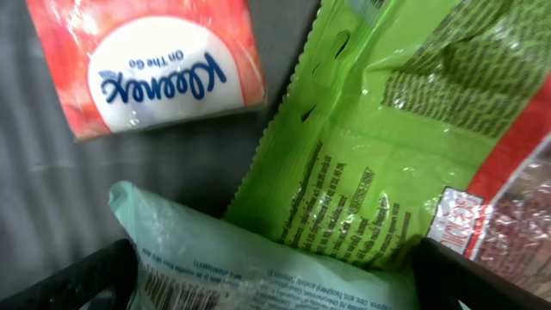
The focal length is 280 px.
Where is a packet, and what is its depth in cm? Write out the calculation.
Pixel: (153, 61)
Opposite edges: (50, 70), (252, 33)
Span in pixels = sqrt((252 - 50)^2 + (70 - 33)^2) = 205 px
Real span ≈ 4.9 cm
Depth = focal length * real span / span in pixels = 280 * 4.9 / 205 = 6.7 cm
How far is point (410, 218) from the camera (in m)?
0.092
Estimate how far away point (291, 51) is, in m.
0.096
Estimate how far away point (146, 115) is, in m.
0.070
